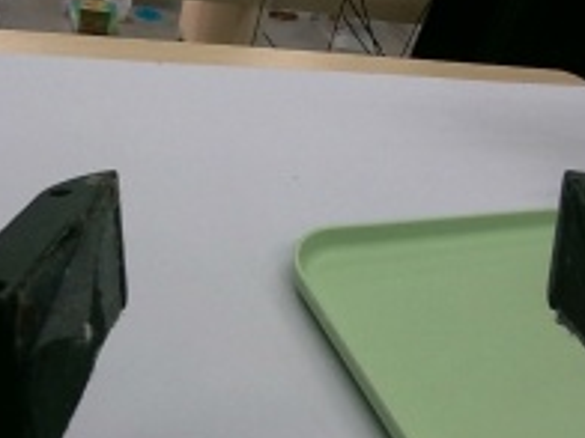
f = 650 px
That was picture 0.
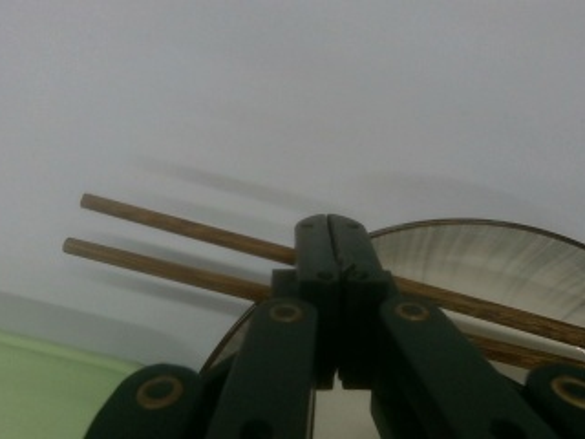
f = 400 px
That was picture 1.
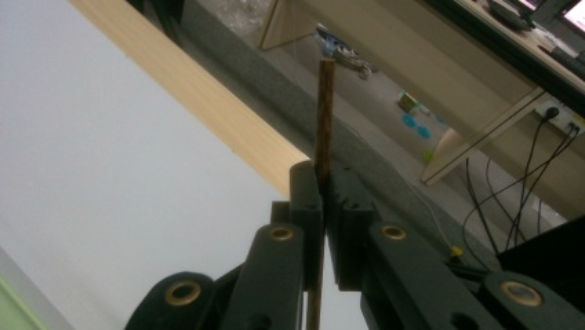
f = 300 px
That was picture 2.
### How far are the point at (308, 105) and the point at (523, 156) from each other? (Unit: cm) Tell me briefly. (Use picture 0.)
18.2 centimeters or so.

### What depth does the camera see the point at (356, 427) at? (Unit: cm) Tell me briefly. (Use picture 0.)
Somewhere near 26.0 centimeters.

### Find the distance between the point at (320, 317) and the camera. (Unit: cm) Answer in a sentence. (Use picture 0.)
Its depth is about 29.3 centimeters.

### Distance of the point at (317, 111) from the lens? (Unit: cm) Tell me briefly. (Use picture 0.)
49.3 centimeters or so.

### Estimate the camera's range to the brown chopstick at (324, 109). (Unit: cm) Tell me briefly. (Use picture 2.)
Somewhere near 9.2 centimeters.

